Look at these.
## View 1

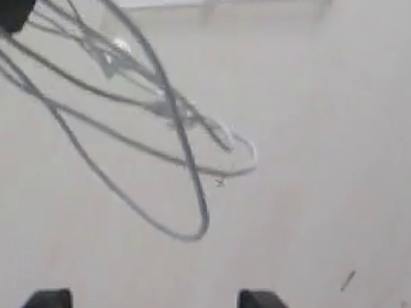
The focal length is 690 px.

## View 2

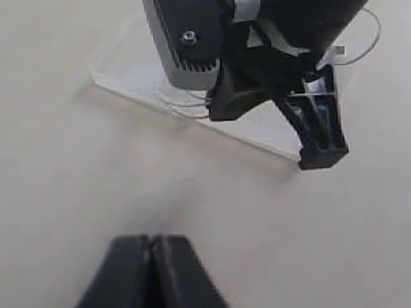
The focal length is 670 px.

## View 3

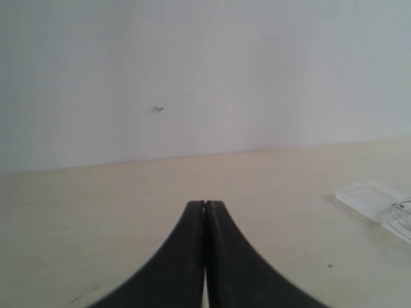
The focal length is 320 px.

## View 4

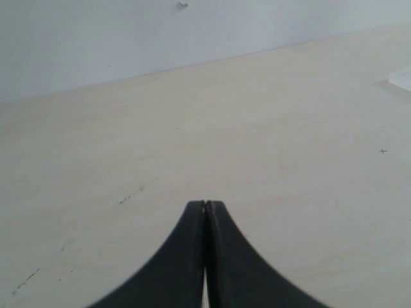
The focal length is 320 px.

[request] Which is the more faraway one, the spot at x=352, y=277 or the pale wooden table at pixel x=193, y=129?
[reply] the pale wooden table at pixel x=193, y=129
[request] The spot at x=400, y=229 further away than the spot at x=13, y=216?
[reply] no
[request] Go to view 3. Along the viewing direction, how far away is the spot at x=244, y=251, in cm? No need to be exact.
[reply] 8 centimeters
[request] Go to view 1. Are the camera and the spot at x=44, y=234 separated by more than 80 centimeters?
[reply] no
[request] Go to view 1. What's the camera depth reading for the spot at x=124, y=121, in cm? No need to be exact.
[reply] 53 centimeters
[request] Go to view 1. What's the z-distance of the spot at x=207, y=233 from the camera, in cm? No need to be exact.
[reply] 46 centimeters
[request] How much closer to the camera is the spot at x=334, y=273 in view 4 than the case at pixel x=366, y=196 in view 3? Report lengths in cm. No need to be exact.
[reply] 34 centimeters
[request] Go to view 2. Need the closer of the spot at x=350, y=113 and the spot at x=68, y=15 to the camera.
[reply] the spot at x=350, y=113
